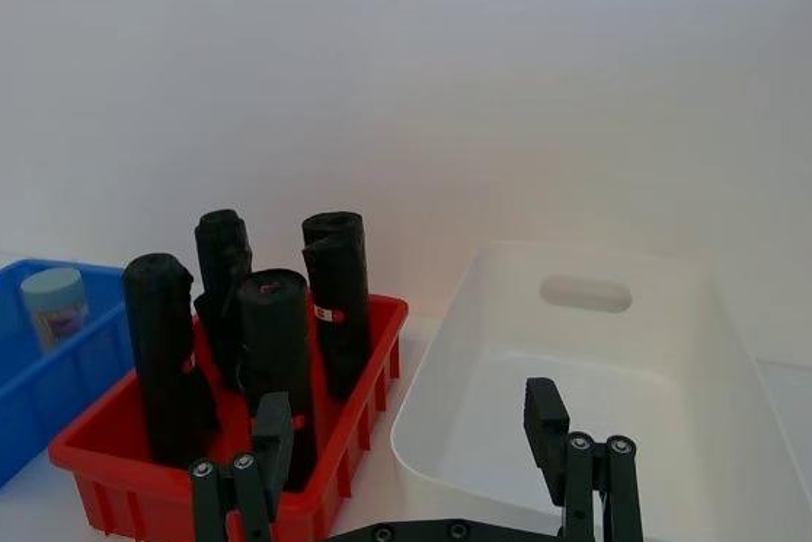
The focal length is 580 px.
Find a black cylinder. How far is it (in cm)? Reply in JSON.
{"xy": [179, 405], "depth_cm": 39.4}
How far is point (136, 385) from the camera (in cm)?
41.2
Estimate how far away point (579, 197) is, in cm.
53.3
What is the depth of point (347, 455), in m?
0.377
